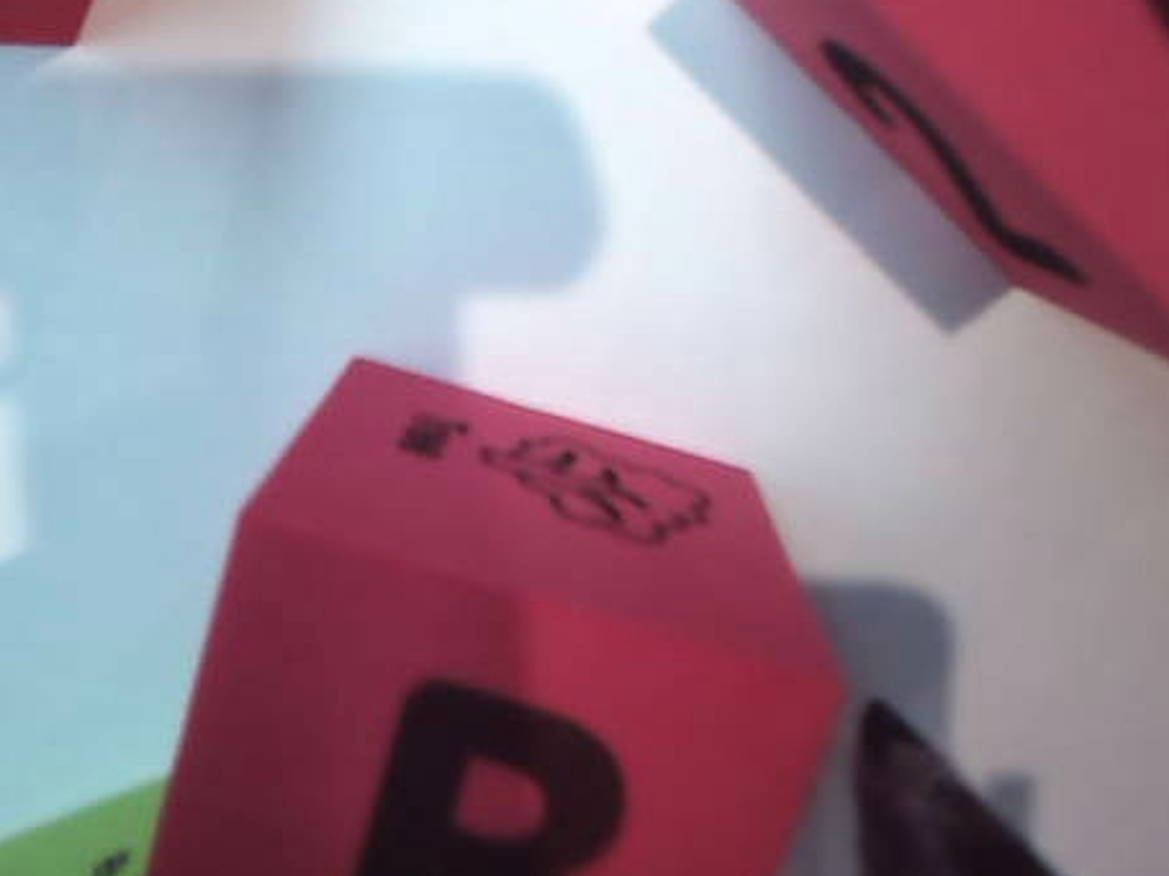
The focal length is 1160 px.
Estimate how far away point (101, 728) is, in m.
0.153
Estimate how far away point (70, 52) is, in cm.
13.7
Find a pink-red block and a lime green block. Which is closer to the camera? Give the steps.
Pink-red block: at (520, 651), depth ~ 9.4 cm
Lime green block: at (96, 849), depth ~ 14.3 cm
Compare the depths: 9.4 < 14.3
Closer to the camera: pink-red block
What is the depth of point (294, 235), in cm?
14.0
